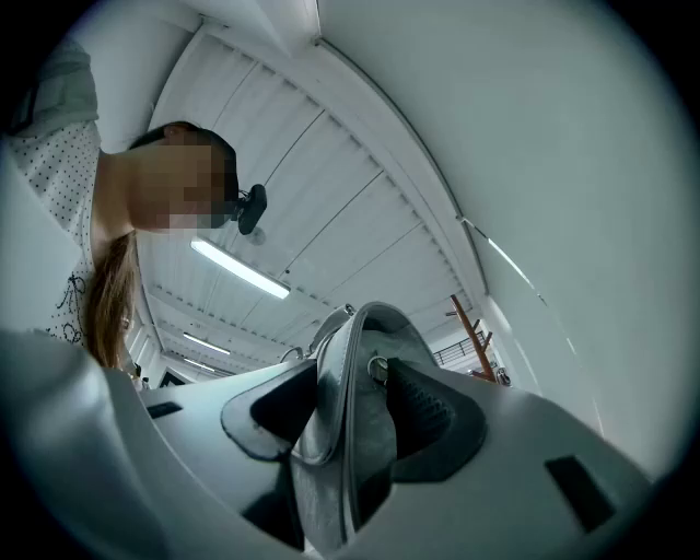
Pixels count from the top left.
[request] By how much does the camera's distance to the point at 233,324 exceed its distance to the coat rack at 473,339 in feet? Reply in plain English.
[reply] The range offset of the point at 233,324 beyond the coat rack at 473,339 is 8.0 feet.
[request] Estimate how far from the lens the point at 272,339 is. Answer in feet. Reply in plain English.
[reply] The picture puts the point at 272,339 at a depth of 11.6 feet.
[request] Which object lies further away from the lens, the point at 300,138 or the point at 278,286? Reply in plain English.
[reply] Out of the point at 300,138 and the point at 278,286, the one further from the camera is the point at 278,286.
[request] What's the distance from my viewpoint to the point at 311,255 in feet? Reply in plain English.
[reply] From where the picture was taken, the point at 311,255 is about 6.6 feet away.
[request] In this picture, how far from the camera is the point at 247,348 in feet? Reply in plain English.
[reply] The range from the camera to the point at 247,348 is 13.0 feet.
